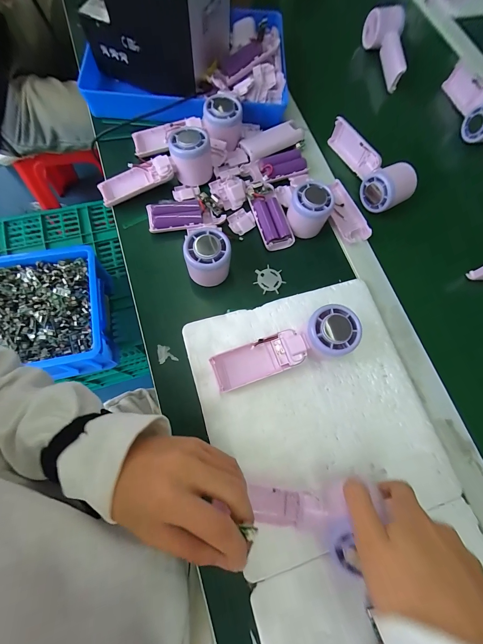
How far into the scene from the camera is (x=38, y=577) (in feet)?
0.608

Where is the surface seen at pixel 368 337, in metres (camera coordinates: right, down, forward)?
(0.159, 0.019, 0.347)

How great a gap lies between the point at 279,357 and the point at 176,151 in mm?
295

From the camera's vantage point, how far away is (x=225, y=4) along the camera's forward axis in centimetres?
39.7

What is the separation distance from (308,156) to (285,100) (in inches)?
3.65

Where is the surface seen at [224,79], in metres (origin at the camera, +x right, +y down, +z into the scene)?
(-0.026, -0.362, 0.413)

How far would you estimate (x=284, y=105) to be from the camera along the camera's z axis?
43.4 cm

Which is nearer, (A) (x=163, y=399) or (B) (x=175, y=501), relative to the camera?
(B) (x=175, y=501)

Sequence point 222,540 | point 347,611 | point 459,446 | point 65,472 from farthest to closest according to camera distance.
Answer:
point 459,446
point 347,611
point 65,472
point 222,540

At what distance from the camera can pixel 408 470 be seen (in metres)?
0.303

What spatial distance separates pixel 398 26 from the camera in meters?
0.493

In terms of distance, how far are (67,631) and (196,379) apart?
20.8 centimetres

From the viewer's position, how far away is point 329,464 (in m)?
0.302

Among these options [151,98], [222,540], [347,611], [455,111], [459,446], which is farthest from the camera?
[455,111]

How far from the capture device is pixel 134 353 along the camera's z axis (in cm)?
78.3

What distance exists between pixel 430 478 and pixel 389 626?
18.9 centimetres

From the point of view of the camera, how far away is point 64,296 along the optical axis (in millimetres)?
574

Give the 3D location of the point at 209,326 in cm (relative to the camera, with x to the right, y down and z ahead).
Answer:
(-3.9, 0.5, 34.4)

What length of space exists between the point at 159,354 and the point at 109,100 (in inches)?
14.73

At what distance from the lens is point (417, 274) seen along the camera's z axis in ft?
2.270

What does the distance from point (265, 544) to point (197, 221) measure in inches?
15.12

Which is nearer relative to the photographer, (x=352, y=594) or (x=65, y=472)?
(x=65, y=472)

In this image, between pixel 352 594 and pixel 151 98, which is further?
pixel 151 98
